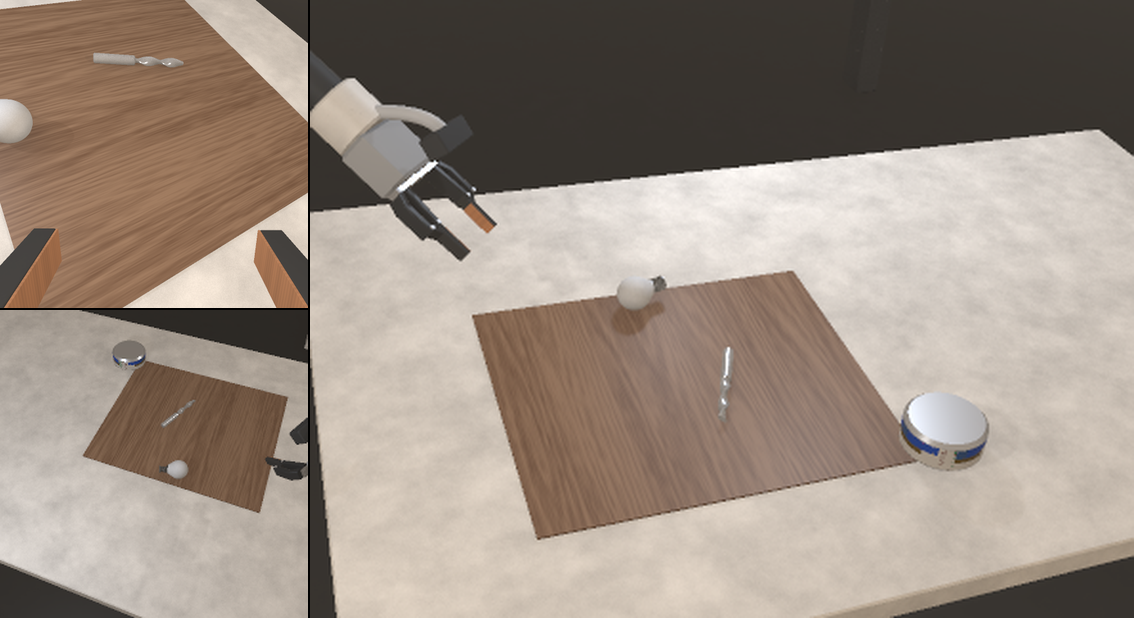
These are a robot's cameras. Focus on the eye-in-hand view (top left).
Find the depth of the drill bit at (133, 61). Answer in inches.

Its depth is about 13.0 inches.

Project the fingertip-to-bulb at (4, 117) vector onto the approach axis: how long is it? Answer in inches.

Approx. 5.7 inches.

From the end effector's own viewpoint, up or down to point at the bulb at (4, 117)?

I'd say up.

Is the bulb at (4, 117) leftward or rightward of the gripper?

Left for the bulb at (4, 117).

